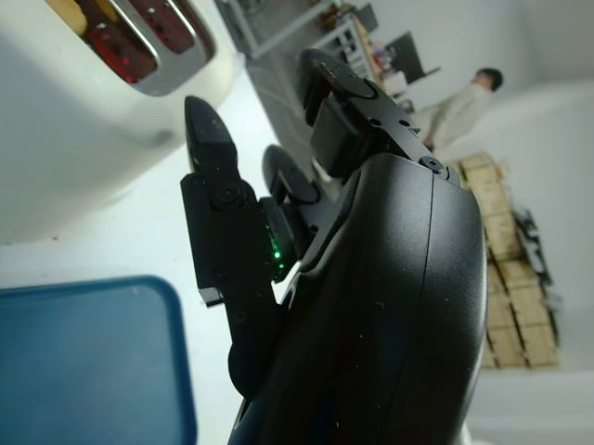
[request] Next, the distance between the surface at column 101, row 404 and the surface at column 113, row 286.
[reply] 3.2in
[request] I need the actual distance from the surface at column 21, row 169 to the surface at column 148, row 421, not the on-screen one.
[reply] 8.0in
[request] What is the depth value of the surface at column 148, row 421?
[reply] 8.4in
